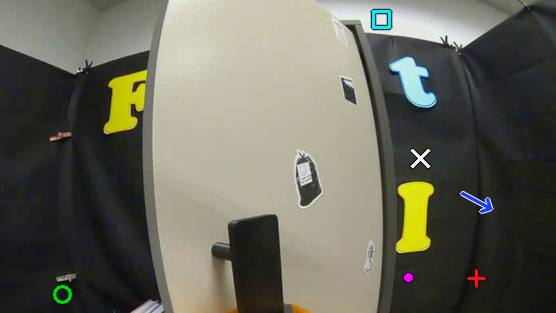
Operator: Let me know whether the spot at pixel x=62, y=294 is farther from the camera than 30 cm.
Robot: Yes
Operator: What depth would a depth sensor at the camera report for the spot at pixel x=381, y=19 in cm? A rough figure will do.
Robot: 114
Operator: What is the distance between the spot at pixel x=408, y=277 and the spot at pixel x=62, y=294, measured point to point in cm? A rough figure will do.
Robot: 150
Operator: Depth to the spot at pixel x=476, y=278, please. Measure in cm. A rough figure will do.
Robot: 78
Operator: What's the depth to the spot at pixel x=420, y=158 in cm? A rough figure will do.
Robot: 97
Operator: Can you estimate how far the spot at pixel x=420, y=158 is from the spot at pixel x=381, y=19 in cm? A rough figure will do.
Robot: 89
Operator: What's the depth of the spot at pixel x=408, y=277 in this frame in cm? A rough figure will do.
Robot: 88
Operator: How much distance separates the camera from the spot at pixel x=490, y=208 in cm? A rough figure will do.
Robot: 82
